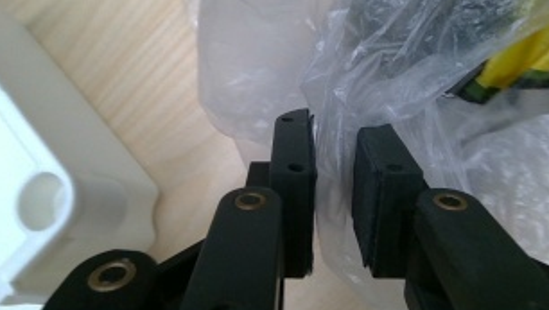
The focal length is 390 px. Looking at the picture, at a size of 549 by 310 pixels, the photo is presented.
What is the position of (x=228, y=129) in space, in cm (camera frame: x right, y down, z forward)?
(-2.1, -1.2, 18.1)

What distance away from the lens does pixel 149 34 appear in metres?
0.208

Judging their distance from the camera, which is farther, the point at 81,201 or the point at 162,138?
the point at 162,138

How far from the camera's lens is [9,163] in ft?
0.709

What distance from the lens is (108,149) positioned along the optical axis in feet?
0.566

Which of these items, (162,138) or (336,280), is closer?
(336,280)

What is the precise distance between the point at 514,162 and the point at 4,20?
24.7cm

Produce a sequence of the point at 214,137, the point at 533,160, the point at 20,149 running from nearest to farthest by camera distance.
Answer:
1. the point at 533,160
2. the point at 214,137
3. the point at 20,149

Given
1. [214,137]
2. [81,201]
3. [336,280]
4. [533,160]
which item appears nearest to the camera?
[81,201]

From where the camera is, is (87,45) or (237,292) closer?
(237,292)

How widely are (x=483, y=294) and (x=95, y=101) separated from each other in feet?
0.671

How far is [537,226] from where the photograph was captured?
0.124m

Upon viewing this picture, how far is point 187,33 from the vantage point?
20.2 cm

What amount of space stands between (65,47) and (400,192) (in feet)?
0.699

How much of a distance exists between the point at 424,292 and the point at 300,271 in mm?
26

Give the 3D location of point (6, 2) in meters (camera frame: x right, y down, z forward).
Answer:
(-0.162, -0.093, 0.243)

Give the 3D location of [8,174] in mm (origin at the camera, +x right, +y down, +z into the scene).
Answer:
(-140, 10, 215)

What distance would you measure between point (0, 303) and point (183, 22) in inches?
5.80

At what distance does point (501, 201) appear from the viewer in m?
0.130

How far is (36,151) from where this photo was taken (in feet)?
0.364

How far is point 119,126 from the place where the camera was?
201 millimetres

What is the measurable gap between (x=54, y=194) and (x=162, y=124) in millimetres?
87

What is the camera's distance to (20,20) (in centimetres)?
23.7
